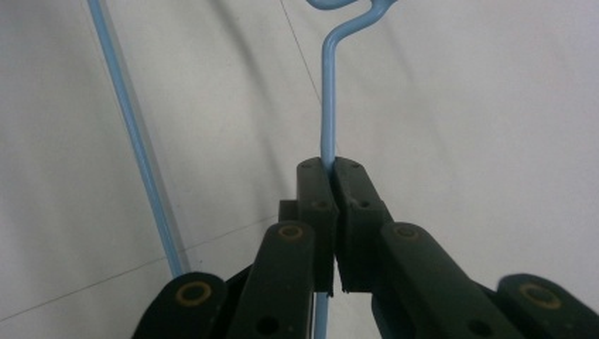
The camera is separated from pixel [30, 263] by 13.0 centimeters.
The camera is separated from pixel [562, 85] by 17.7 centimeters.
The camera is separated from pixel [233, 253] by 14.3 centimeters.
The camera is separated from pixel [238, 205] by 14.5 centimeters.
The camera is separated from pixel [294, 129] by 15.2 centimeters.
